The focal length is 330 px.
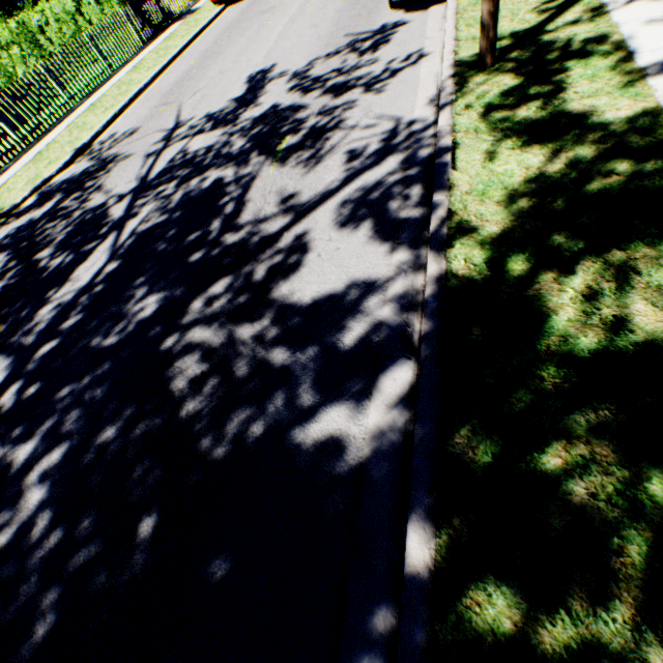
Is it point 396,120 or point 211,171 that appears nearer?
point 396,120

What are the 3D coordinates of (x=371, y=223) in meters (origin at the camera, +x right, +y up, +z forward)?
(0.45, 1.22, 3.73)

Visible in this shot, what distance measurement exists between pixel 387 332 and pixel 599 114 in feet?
10.6

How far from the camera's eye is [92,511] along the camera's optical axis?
109 inches

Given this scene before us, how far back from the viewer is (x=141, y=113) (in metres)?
8.90

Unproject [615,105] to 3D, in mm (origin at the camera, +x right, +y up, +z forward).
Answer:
(2940, 2340, 3428)

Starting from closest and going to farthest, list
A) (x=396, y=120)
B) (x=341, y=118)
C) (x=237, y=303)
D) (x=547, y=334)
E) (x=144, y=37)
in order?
(x=547, y=334) < (x=237, y=303) < (x=396, y=120) < (x=341, y=118) < (x=144, y=37)

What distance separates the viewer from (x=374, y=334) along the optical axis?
2.92 meters

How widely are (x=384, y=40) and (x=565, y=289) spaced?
269 inches

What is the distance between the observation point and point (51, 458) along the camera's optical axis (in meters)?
3.21

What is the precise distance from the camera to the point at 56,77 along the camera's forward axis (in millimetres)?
11055

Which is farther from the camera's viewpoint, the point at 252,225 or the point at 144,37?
the point at 144,37

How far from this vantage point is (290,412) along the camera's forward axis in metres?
2.74

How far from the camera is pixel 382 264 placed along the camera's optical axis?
11.0 feet

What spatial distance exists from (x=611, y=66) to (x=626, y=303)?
3406mm

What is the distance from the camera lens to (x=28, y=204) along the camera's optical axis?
7461mm

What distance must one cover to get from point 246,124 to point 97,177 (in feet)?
11.6

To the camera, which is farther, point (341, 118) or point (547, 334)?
point (341, 118)

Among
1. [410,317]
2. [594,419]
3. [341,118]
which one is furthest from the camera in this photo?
[341,118]

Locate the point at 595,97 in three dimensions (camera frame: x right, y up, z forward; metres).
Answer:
(2.85, 2.53, 3.59)

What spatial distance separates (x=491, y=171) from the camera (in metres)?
3.44

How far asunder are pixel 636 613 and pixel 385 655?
123 centimetres

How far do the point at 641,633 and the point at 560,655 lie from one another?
1.20 ft
